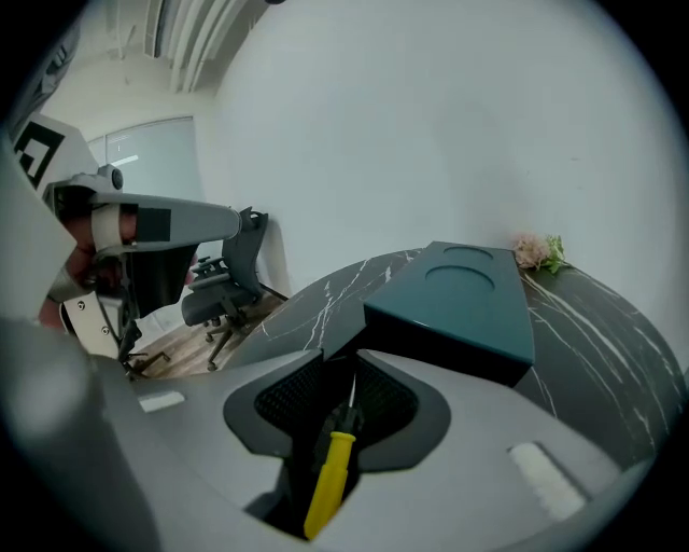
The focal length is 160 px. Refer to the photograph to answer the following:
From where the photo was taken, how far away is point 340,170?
1.949 feet

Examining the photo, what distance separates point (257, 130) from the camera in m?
0.784

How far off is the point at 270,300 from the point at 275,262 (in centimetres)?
46.8

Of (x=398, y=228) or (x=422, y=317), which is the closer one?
(x=422, y=317)

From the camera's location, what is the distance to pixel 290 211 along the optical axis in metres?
0.899

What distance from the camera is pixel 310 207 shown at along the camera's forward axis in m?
0.784

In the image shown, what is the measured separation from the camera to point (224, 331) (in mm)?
1009

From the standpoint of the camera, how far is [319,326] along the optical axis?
222mm

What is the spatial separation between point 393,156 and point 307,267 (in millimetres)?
771

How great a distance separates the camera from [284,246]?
108.9cm

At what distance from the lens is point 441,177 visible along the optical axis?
394mm

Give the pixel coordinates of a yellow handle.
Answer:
(326, 481)

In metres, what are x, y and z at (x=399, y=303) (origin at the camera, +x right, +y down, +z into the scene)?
(0.054, 0.029, 0.148)

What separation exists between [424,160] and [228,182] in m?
1.729

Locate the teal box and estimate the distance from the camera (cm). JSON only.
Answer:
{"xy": [469, 293], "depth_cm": 13.9}

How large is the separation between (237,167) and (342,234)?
1193 mm

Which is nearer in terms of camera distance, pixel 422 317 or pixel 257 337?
pixel 422 317

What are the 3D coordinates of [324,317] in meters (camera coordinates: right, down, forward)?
(-0.028, 0.068, 0.238)

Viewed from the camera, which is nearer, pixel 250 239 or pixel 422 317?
pixel 422 317
